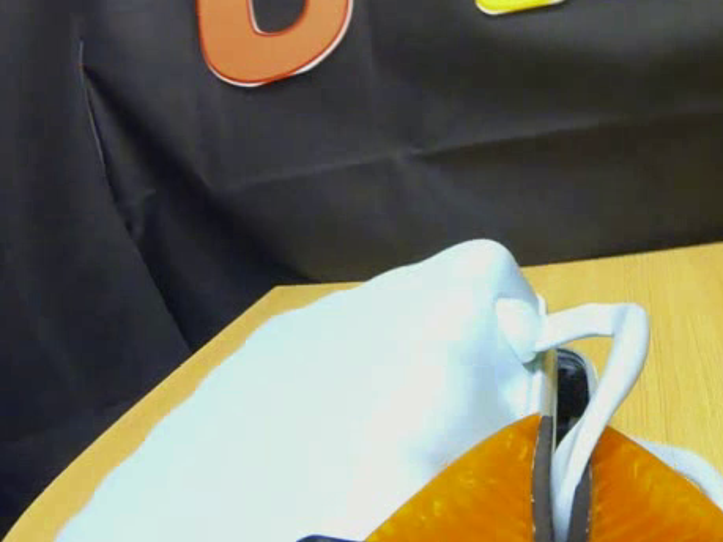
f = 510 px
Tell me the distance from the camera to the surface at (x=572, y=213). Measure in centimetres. 53.1
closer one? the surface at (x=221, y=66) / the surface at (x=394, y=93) surface at (x=394, y=93)
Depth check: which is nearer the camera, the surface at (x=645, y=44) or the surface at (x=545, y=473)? surface at (x=545, y=473)
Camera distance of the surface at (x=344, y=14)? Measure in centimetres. 55.5
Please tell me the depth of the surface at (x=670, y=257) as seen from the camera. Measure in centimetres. 46.5
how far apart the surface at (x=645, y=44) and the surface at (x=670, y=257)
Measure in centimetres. 27.0
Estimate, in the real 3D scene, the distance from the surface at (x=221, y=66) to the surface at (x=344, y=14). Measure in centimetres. 22.2
